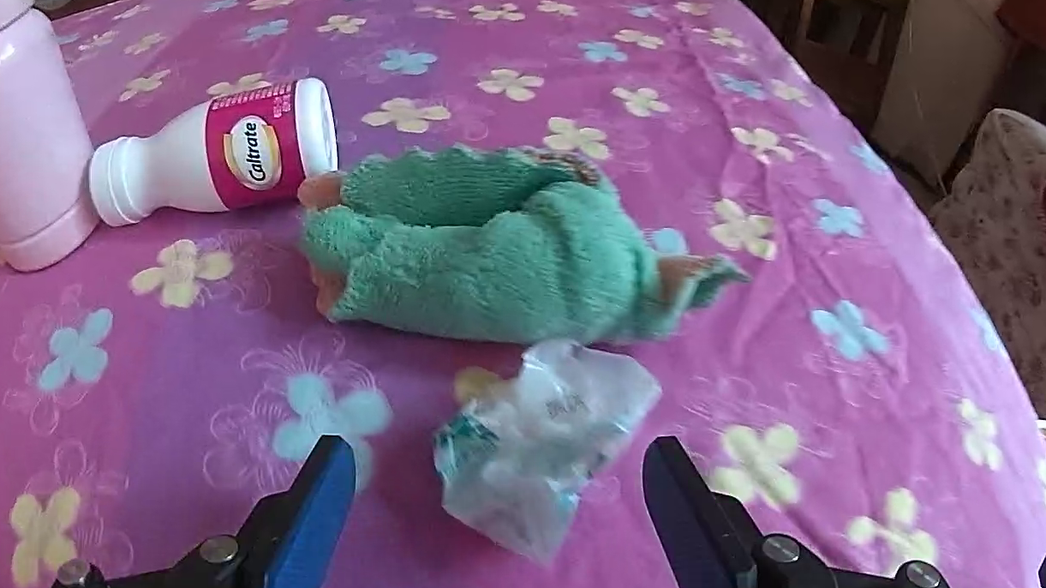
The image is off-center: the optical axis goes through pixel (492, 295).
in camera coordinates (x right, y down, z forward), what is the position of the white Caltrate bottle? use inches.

[-3.7, -2.4, 6.9]

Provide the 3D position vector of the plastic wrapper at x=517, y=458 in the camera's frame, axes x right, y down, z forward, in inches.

[0.2, 1.4, 4.9]

